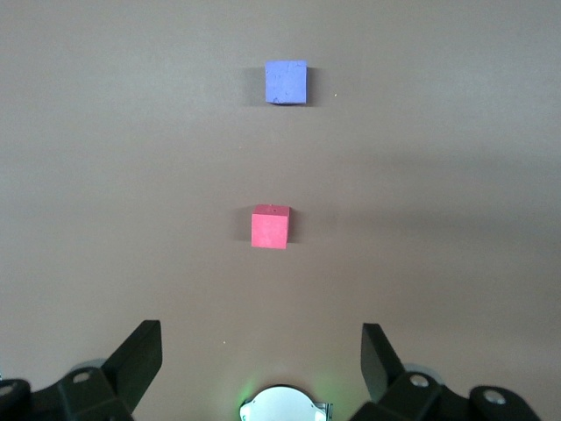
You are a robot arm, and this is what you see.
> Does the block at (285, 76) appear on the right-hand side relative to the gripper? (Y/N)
Y.
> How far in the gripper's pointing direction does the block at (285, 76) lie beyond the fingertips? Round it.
14 inches.
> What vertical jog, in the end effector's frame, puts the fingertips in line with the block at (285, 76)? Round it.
9 inches up.
